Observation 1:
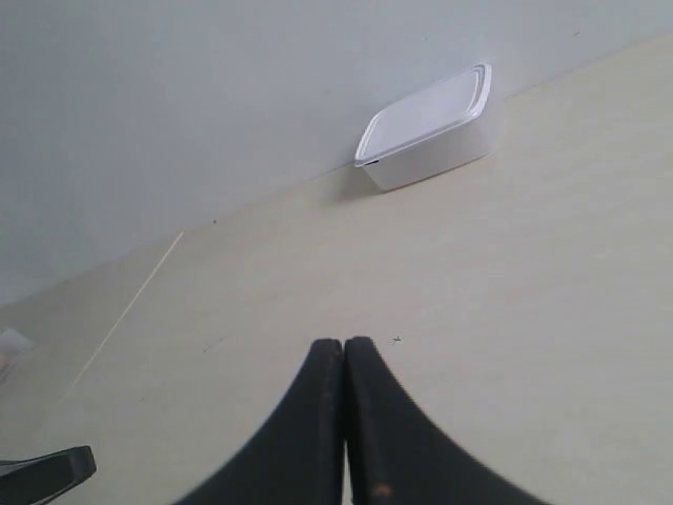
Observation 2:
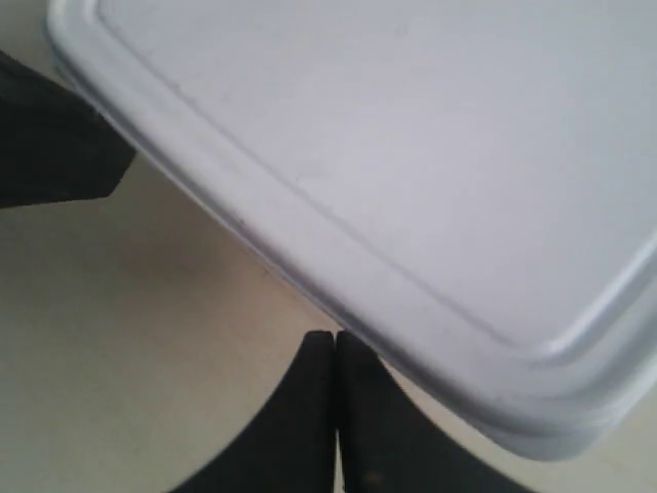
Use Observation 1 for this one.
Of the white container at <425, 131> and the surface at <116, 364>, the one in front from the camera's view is the white container at <425, 131>.
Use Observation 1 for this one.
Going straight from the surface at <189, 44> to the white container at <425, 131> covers 39.7 cm.
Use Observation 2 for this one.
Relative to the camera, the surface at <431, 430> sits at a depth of 7.5 cm.
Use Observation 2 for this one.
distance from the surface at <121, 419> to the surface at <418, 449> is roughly 12.8 cm
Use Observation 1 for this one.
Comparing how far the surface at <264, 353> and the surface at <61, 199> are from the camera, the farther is the surface at <61, 199>.
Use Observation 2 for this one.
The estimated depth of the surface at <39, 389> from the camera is 17.1 cm.
